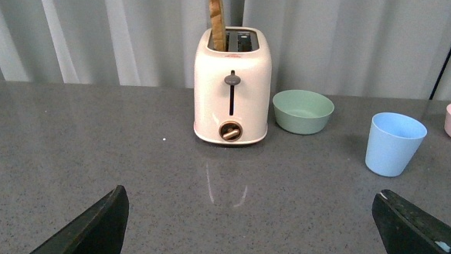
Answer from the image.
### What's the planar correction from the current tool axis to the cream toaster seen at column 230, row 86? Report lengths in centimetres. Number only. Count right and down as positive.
[0.7, 10.6]

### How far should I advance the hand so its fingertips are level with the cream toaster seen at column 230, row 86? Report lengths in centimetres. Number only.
37.2

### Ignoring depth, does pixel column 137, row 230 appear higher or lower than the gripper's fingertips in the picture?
lower

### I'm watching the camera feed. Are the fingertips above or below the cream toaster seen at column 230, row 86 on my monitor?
below

